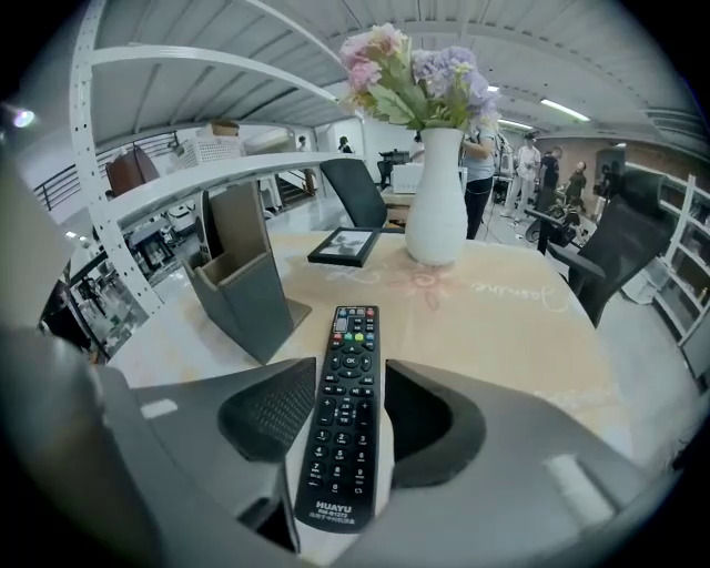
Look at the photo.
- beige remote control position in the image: Can't see any beige remote control.
